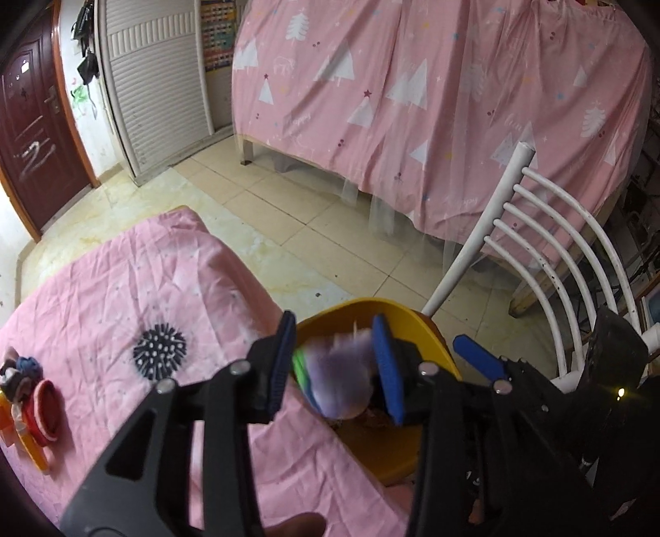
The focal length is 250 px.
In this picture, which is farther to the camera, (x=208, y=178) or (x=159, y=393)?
(x=208, y=178)

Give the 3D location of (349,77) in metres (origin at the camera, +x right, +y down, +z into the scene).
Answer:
(0.069, -0.813, 0.911)

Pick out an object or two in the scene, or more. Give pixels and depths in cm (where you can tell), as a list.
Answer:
- pink-covered table [123,289]: 18.1 cm
- bin [366,308]: 33.9 cm
- purple-blue wrapper [338,380]
- black spiky ball [159,357]: 15.3 cm

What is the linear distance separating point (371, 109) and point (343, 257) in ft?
2.287

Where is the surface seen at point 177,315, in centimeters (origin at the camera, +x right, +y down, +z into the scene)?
(-12.8, 4.4, 17.6)

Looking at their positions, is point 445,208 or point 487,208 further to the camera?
point 445,208

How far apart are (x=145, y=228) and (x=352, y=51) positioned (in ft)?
3.631

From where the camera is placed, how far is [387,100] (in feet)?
2.957

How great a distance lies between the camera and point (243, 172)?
62.80 inches

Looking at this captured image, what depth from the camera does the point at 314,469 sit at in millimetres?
121

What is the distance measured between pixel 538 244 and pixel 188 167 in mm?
2223

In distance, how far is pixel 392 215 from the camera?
45.45 inches

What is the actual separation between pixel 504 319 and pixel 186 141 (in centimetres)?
246.9

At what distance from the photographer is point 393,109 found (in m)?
0.906

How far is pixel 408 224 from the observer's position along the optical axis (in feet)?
3.870

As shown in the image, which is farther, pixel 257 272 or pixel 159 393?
pixel 257 272

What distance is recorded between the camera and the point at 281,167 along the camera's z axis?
1586 millimetres

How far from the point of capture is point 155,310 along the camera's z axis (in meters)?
0.175
